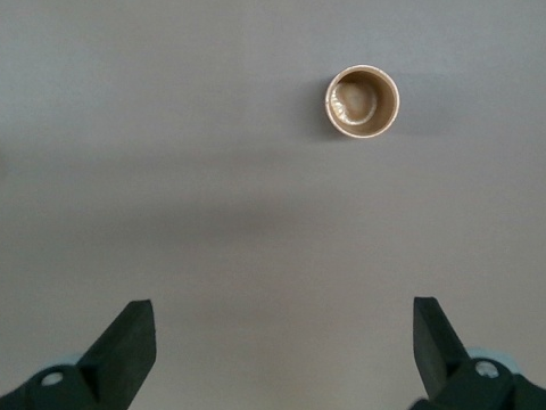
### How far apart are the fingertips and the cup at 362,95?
0.434 meters

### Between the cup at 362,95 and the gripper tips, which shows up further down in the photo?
the gripper tips

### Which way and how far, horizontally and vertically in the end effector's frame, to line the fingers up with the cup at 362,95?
0.078 meters right; 0.077 meters up

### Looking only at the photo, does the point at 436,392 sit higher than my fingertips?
no

